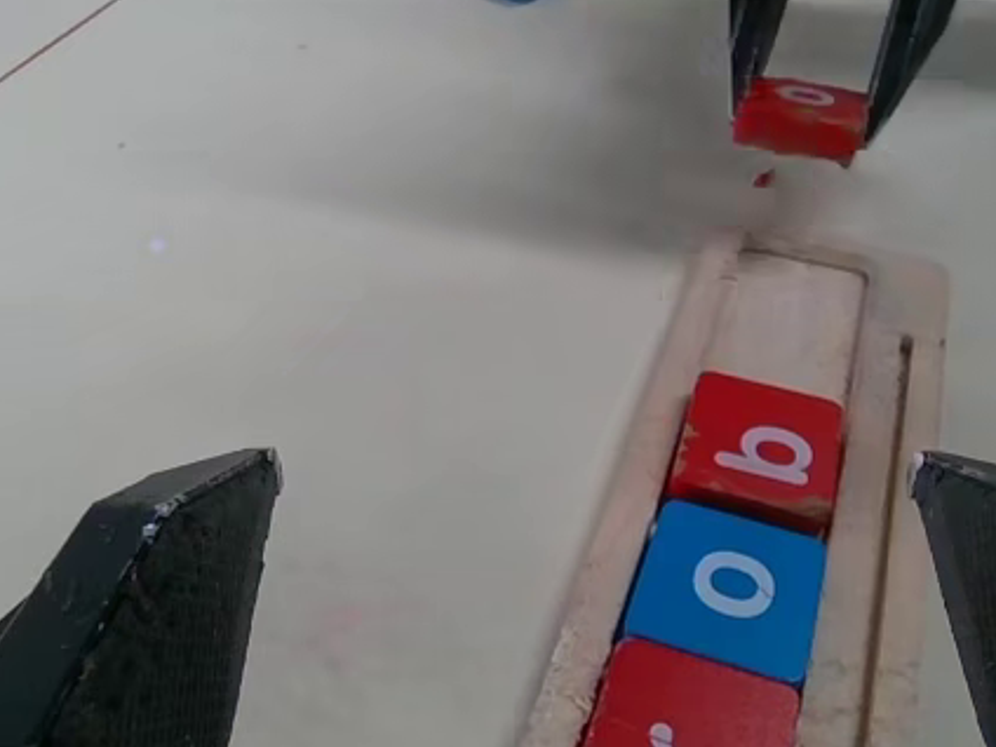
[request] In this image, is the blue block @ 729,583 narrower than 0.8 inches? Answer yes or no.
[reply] no
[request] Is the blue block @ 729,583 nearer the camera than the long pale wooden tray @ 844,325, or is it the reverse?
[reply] blue block
